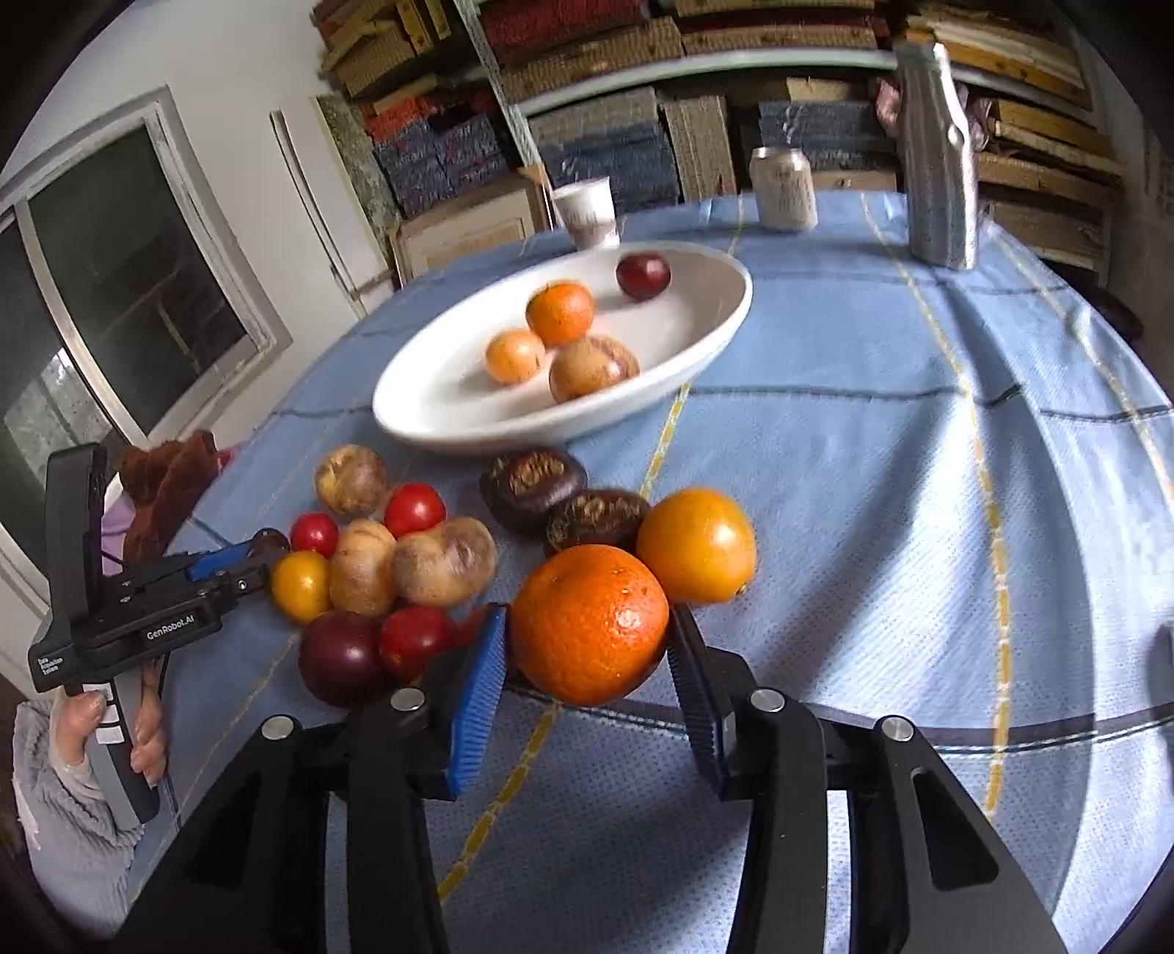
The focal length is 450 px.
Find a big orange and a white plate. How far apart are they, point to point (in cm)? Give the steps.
Big orange: pixel (588, 617), depth ≈ 10.3 cm
White plate: pixel (438, 398), depth ≈ 29.3 cm
Difference in the image plane ≈ 14.2 cm
Depth difference = 29.3 − 10.3 = 19.0 cm
Distance = √(difference in the image plane² + depth difference²) = √(14.2² + 19.0²) = 23.7 cm
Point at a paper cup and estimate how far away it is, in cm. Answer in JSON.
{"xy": [585, 207], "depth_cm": 43.2}
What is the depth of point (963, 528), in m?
0.126
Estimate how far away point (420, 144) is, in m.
1.160
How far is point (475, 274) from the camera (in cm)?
56.8
